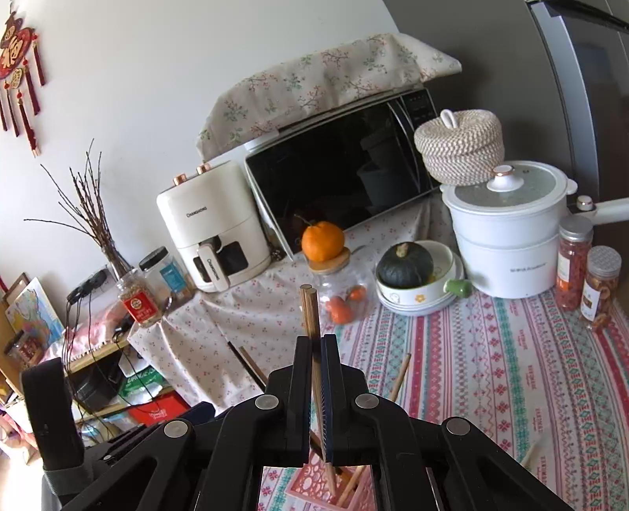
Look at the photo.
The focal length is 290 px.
[request] Check whether the squash at pixel (x=405, y=267) measures more than 0.2 m from side to side.
[reply] no
[request] As seen in the photo, which lies farther from the camera: the squash at pixel (x=405, y=267) or the basket at pixel (x=459, y=146)?
[reply] squash
